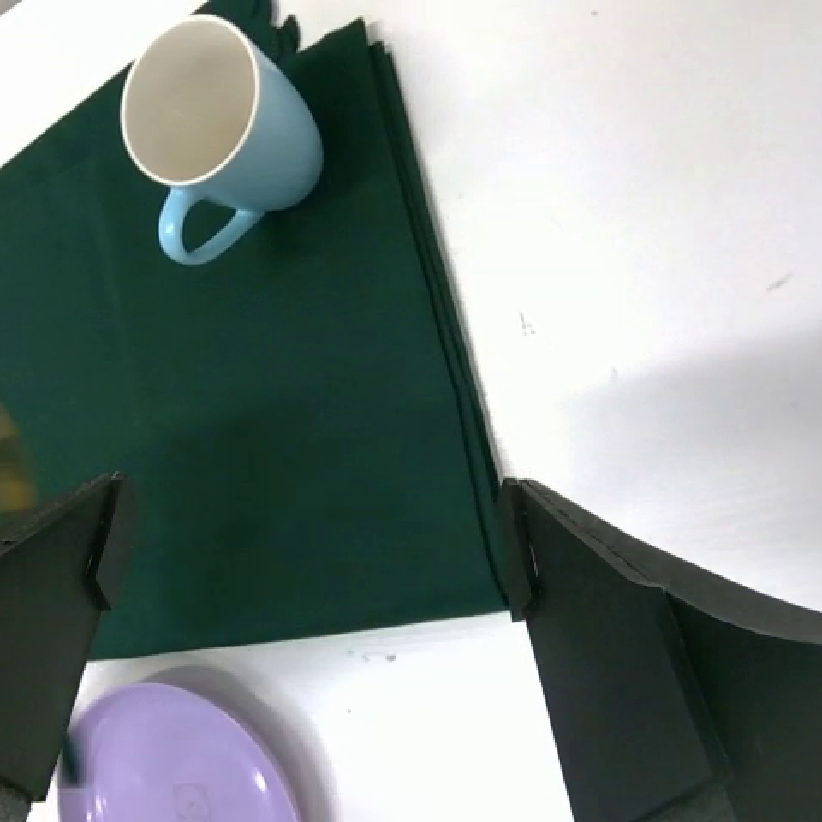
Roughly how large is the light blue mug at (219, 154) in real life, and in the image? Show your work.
Physical span: about 10.5 cm
Edges: (148, 48), (261, 216)
Span in the image = sqrt((261 - 148)^2 + (216 - 48)^2) = 202 px
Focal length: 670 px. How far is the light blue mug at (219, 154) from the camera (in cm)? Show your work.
Distance = focal length * physical span / span in the image = 670 * 10.5 / 202 = 34.8 cm
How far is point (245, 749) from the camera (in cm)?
43.9
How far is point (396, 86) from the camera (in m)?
0.394
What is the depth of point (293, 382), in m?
0.420
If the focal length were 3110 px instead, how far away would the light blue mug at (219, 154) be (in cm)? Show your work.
Distance = focal length * physical span / span in the image = 3110 * 10.5 / 202 = 161.7 cm
